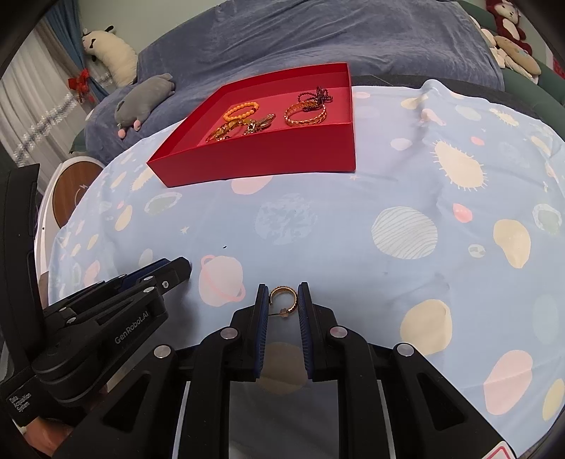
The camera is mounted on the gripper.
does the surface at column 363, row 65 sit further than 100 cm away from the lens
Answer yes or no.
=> No.
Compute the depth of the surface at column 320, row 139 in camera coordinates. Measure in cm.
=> 16.3
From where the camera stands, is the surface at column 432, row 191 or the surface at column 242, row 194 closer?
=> surface at column 432, row 191
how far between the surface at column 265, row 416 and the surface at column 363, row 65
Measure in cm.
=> 96.5
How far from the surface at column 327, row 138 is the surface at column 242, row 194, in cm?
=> 9.7
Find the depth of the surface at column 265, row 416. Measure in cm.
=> 9.7
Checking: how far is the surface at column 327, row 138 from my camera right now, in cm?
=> 16.0
